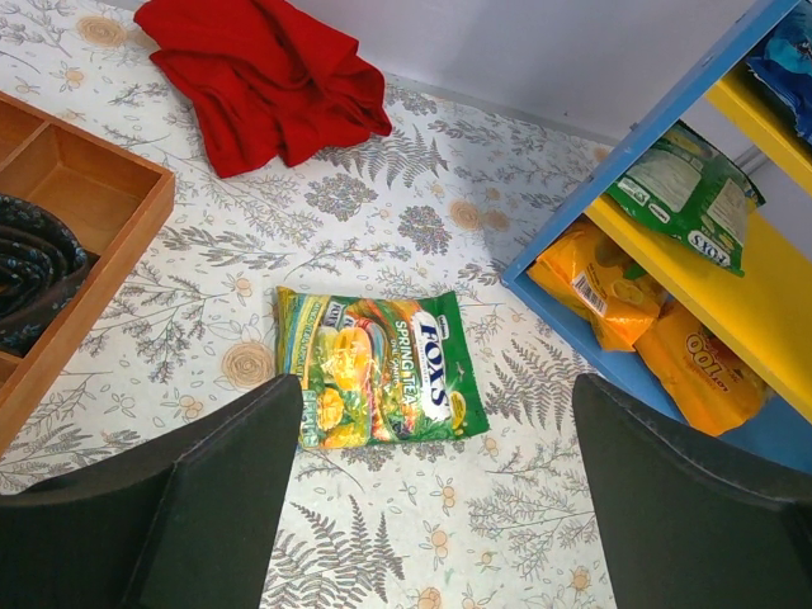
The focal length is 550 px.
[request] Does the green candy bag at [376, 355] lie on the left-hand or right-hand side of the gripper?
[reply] left
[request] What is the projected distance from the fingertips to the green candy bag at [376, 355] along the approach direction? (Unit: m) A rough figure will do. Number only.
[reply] 0.17
